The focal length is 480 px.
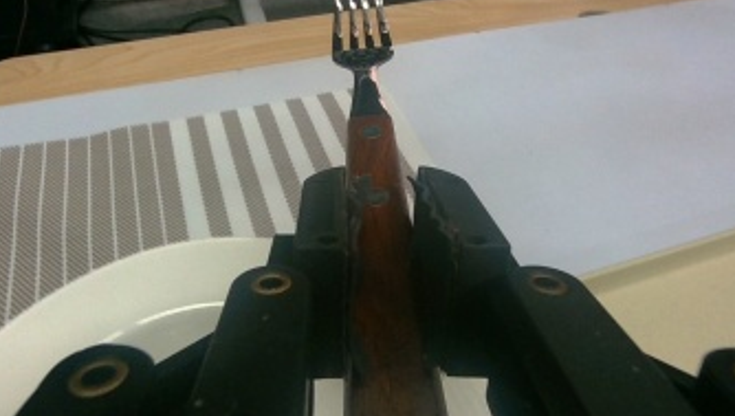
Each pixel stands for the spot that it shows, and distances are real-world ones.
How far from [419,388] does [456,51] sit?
0.34 meters

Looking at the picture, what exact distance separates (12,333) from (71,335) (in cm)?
2.1

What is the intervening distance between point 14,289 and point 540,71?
0.37 m

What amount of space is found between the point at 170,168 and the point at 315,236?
0.737 ft

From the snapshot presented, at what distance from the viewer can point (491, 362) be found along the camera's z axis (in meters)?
0.08

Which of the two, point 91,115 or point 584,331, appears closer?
point 584,331

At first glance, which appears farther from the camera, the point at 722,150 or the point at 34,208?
the point at 722,150

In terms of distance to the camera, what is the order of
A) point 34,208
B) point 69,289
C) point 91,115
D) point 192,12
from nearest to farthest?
1. point 69,289
2. point 34,208
3. point 91,115
4. point 192,12

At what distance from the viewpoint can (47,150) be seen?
277mm

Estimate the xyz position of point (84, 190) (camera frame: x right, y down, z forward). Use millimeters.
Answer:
(-162, -10, 261)

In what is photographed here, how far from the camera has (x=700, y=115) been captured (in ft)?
1.14

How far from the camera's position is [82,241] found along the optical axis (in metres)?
0.24

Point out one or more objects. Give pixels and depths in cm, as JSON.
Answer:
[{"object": "striped placemat", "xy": [36, 194], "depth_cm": 25.6}, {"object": "white plate", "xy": [36, 337], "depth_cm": 17.6}, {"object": "fork", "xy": [366, 95], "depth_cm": 17.5}]

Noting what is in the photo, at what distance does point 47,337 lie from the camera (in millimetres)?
177

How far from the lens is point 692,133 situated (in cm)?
33.6

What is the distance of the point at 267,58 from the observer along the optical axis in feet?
1.28

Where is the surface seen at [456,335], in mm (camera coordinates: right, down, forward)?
(15, 21, 82)

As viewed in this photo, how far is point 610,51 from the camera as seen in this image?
1.289ft
